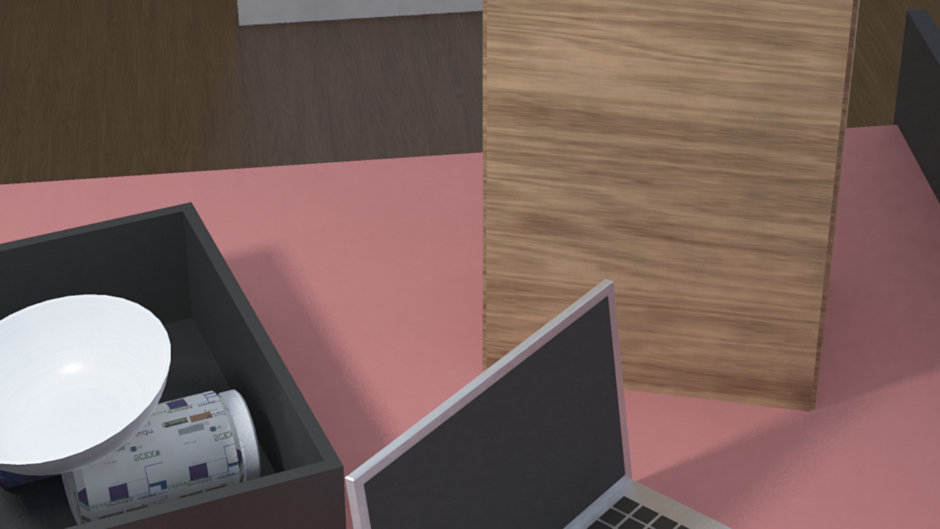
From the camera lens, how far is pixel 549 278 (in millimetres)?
1948

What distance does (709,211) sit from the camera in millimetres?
1879

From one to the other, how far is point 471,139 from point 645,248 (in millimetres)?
2011

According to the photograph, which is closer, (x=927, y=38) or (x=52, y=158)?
(x=927, y=38)

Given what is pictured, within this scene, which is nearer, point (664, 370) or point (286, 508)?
point (286, 508)

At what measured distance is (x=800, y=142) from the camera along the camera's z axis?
1.825 m

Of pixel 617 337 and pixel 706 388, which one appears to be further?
pixel 706 388

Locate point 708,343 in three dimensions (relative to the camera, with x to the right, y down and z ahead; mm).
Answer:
(205, 68, 1954)

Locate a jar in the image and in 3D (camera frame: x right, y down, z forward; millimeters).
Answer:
(170,458), at (-239, 154, 1811)

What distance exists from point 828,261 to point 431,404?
0.367 meters

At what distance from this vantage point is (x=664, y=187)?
1.874 metres

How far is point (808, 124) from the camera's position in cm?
181.4

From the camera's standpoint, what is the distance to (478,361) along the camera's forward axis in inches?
80.12

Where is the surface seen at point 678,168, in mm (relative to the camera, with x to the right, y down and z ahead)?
(171, -79, 1861)

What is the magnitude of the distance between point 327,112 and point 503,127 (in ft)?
7.008

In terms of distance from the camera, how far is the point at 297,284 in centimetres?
213.4

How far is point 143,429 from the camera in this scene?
1.816 m

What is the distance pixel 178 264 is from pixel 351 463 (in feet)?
0.879
